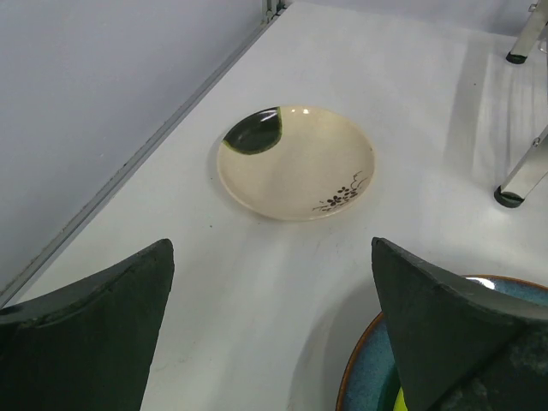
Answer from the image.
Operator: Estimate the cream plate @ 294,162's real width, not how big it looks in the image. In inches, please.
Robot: About 5.9 in.
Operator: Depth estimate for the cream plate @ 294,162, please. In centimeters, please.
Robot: About 33.6 cm.
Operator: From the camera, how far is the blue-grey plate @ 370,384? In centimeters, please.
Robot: About 19.3 cm.
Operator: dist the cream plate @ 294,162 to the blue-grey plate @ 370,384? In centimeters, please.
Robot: About 20.9 cm.
